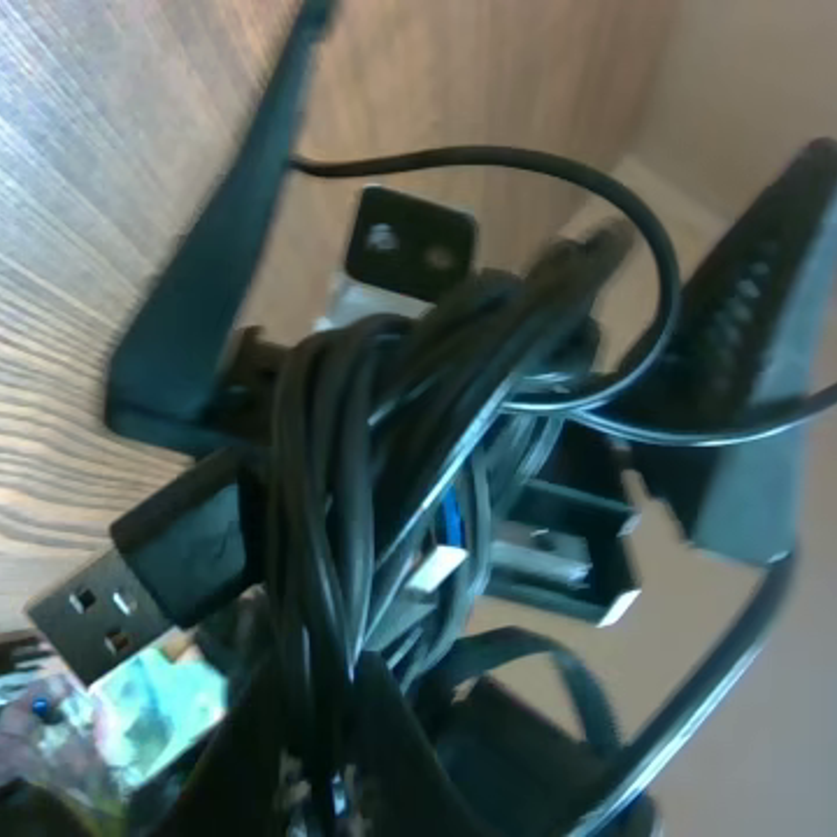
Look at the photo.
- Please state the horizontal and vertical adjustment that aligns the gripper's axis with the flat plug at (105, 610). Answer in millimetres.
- Move 40 millimetres to the left and 20 millimetres down.
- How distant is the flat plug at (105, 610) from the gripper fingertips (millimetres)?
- About 59 millimetres from the flat plug at (105, 610).
